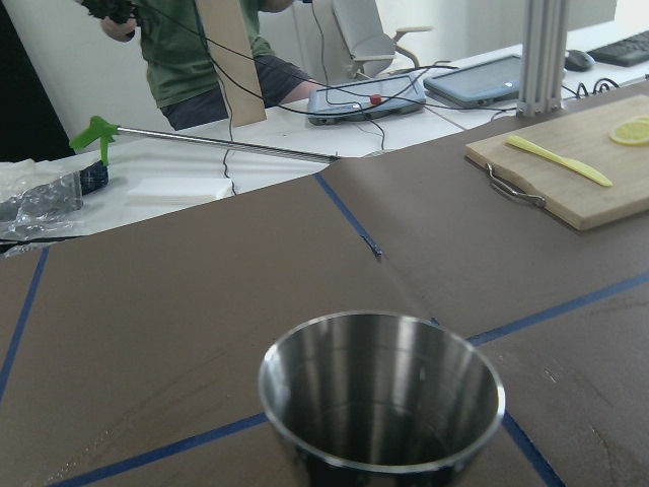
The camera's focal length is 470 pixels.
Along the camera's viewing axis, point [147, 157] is 1.163 m out.
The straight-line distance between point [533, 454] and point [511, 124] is 0.573 m.
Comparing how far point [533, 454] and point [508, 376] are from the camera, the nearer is point [533, 454].
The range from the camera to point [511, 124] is 0.758 m.
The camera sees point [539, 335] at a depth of 0.409 m.
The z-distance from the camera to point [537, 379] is 0.371 m.
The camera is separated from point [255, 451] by 0.356 m.
